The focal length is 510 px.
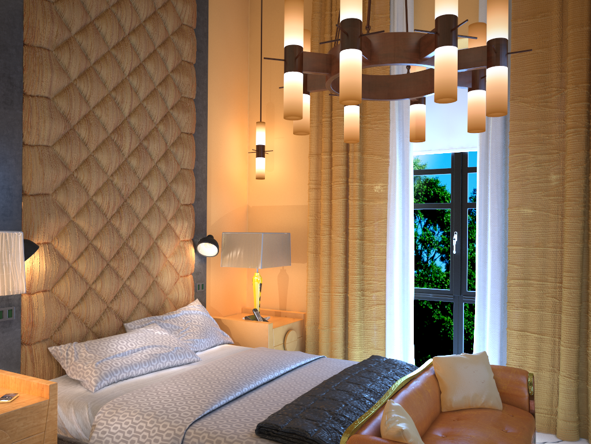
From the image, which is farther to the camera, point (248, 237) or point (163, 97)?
point (248, 237)

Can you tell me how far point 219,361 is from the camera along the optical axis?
3249 millimetres

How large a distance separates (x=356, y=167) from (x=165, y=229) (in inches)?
65.1

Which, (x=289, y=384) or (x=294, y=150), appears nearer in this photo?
(x=289, y=384)

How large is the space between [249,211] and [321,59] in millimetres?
2901

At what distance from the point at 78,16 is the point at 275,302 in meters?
2.91

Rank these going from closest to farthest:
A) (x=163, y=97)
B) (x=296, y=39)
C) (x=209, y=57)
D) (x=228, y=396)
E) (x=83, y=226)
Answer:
(x=296, y=39), (x=228, y=396), (x=83, y=226), (x=163, y=97), (x=209, y=57)

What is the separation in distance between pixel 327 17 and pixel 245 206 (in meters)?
1.90

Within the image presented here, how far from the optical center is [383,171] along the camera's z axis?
14.0 ft

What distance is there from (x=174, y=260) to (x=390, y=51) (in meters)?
2.56

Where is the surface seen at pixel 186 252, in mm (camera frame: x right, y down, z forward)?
(-888, 160, 4177)

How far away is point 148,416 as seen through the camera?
2494 millimetres

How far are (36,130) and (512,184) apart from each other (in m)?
3.24

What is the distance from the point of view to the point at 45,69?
3.06 m

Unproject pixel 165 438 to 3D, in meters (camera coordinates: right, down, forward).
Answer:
(-0.60, 0.95, 2.37)

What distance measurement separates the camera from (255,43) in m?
5.08

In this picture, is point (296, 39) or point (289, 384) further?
point (289, 384)

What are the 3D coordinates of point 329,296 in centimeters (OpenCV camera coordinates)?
(30, 55, 447)

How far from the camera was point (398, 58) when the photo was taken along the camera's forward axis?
7.00 feet

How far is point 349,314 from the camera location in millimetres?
4351

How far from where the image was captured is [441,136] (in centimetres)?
441

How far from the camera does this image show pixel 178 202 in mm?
4114

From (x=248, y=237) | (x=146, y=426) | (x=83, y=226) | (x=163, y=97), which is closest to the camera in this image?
(x=146, y=426)
